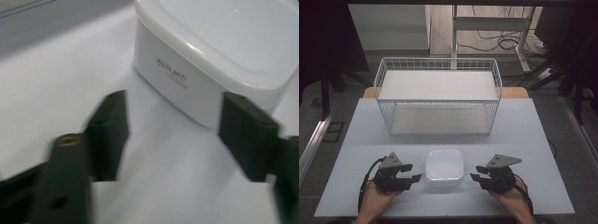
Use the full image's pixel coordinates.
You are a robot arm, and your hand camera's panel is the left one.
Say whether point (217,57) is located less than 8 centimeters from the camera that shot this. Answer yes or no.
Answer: No
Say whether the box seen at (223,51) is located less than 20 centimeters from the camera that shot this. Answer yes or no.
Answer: Yes
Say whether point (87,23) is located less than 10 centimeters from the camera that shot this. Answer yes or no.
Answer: No
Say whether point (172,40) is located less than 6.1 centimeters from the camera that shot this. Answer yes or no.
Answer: No
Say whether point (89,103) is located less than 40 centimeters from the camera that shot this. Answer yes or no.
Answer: Yes
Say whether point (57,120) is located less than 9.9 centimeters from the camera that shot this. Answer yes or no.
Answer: No
